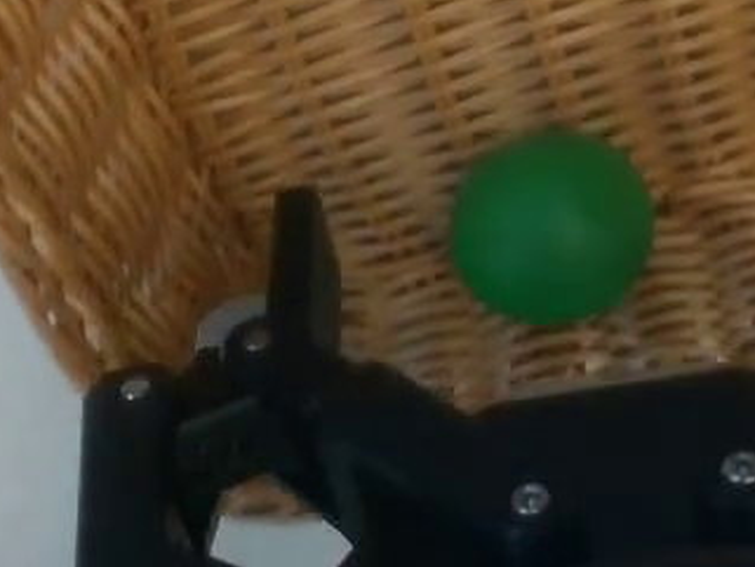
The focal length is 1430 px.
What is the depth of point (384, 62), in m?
0.317
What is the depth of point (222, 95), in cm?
32.2
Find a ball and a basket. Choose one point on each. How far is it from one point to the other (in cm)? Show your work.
Ball: pixel (551, 227), depth ≈ 30.3 cm
Basket: pixel (92, 62), depth ≈ 30.2 cm
Difference in the image plane ≈ 10.3 cm
Depth difference = 30.3 - 30.2 = 0.1 cm
Distance = √(difference in the image plane² + depth difference²) = √(10.3² + 0.1²) = 10.3 cm
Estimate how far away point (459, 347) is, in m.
0.330
